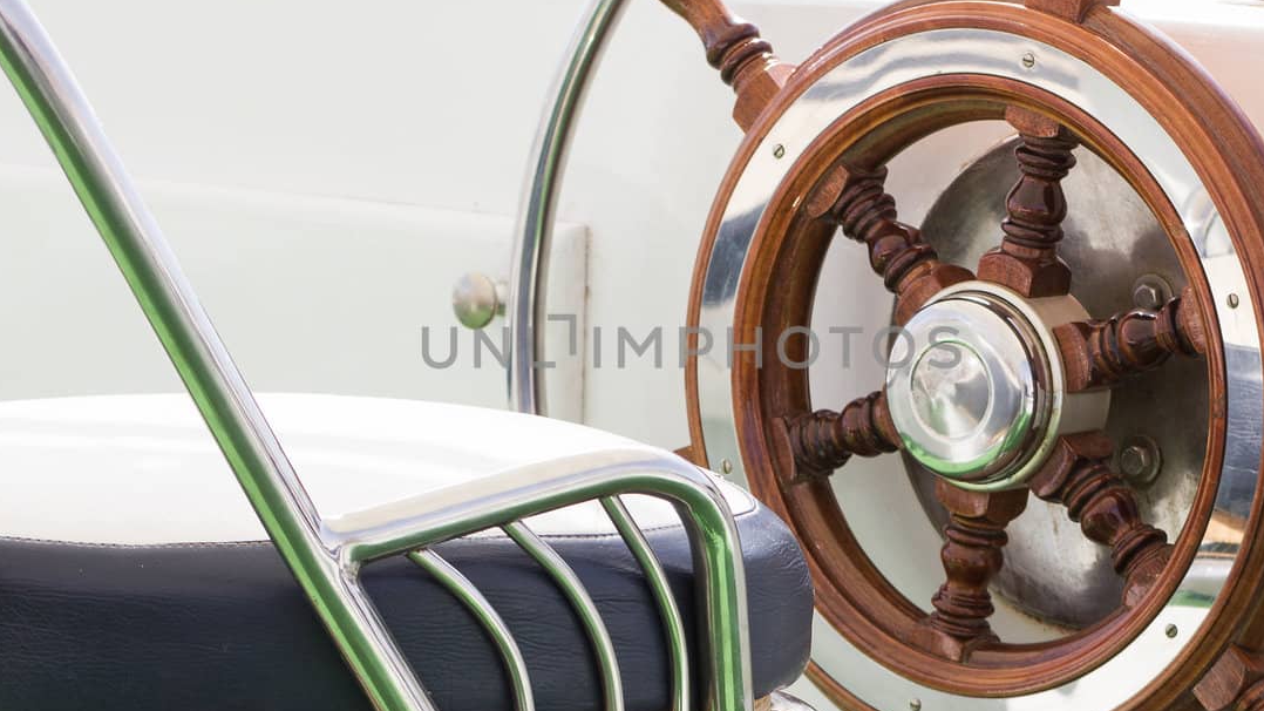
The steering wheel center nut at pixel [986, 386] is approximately 0.4 ft in width.
